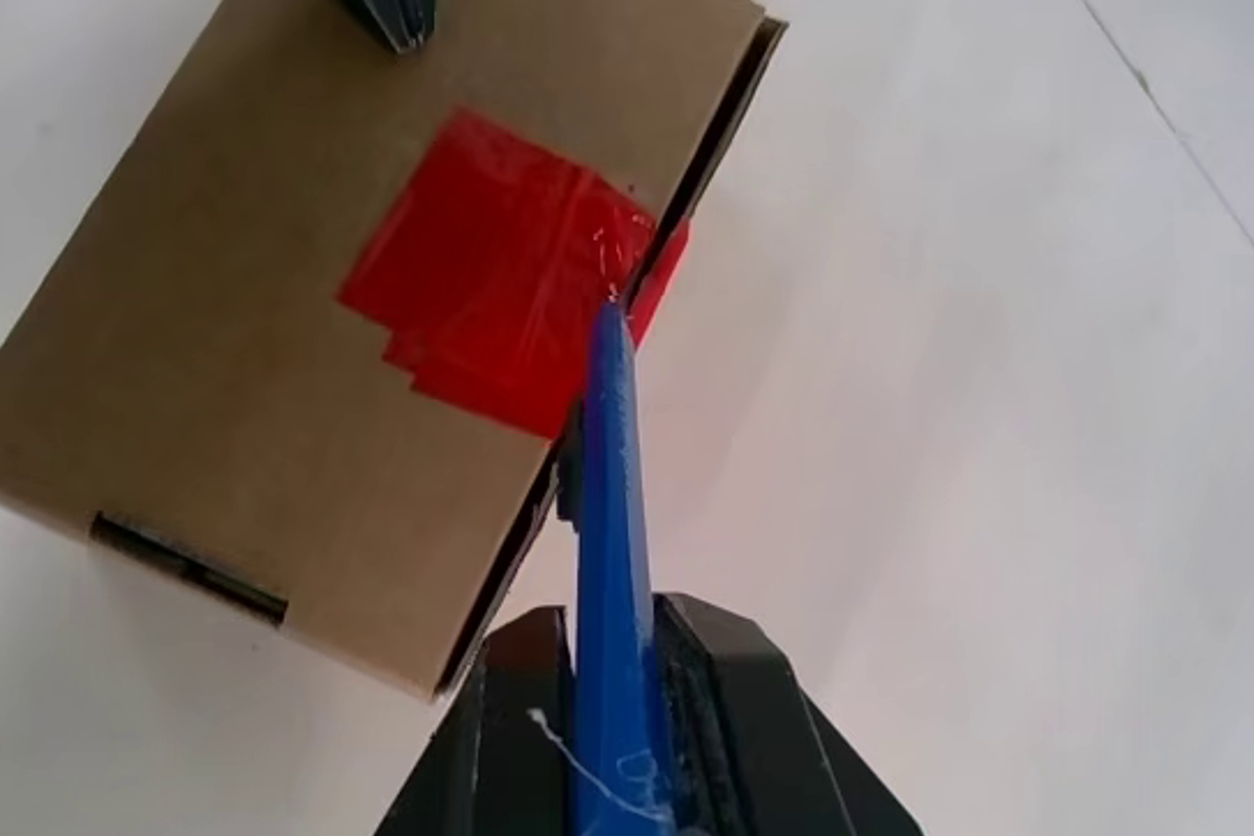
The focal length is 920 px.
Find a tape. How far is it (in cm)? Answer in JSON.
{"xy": [499, 269], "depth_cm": 14.5}
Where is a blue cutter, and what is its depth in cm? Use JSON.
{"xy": [613, 520], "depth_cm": 9.0}
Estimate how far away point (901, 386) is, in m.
0.23
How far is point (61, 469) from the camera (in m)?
0.13
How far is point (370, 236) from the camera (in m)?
0.14
